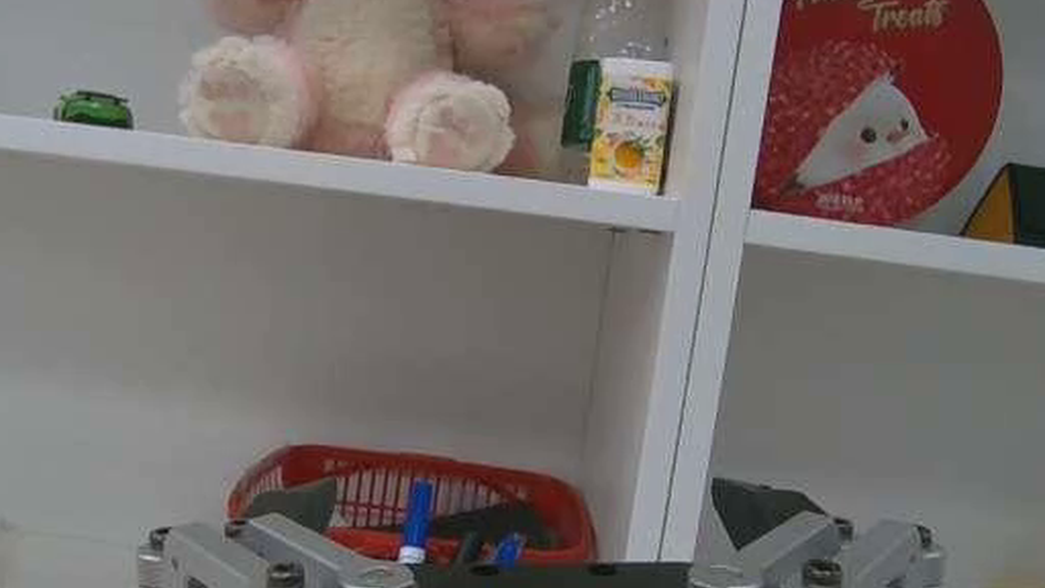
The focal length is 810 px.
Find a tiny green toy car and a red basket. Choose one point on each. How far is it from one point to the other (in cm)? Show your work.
Tiny green toy car: at (84, 105), depth ≈ 47.8 cm
Red basket: at (374, 480), depth ≈ 69.2 cm
Difference across the image ≈ 30.6 cm
Depth difference = 69.2 − 47.8 = 21.4 cm
Total distance = √(difference across the image² + depth difference²) = √(30.6² + 21.4²) = 37.3 cm
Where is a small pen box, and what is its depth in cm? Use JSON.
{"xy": [1037, 207], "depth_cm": 56.9}
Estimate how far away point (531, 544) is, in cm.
61.8
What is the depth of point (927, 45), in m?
0.579
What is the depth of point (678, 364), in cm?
44.2
